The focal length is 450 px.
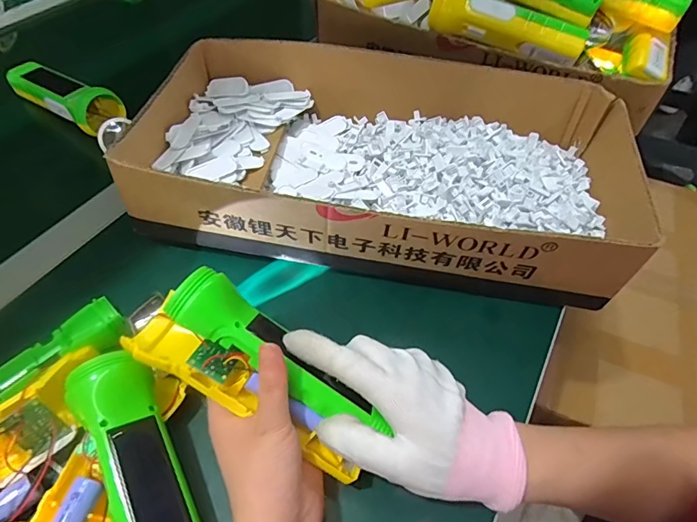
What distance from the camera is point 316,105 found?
1.645 feet

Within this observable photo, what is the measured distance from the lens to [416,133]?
1.541ft

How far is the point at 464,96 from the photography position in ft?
1.582

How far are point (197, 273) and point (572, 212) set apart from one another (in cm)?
30.9

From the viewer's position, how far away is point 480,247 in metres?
0.332

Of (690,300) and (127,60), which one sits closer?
(690,300)

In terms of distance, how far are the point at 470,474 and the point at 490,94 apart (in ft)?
1.230

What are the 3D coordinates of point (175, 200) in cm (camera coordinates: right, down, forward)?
(-13.6, -4.8, 35.2)

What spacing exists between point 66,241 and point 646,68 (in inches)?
23.55

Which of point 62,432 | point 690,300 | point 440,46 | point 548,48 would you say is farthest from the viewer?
point 690,300

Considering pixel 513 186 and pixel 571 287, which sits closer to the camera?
pixel 571 287

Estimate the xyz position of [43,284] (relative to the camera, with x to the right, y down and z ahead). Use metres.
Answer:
(-0.268, 0.021, 0.392)

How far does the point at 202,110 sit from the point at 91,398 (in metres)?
0.306

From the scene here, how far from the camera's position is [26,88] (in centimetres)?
52.6

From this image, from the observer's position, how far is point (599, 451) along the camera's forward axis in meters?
0.272

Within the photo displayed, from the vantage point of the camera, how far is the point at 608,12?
1.586 ft

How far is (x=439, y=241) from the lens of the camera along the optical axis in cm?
33.4

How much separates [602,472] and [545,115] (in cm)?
35.3

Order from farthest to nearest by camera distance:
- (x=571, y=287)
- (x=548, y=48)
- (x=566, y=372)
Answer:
(x=566, y=372) > (x=548, y=48) > (x=571, y=287)

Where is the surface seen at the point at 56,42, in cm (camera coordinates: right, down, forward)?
(-59.5, -44.7, 90.9)

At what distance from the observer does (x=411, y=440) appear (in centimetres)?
25.3

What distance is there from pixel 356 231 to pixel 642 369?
0.506 meters

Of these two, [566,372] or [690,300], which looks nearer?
[566,372]
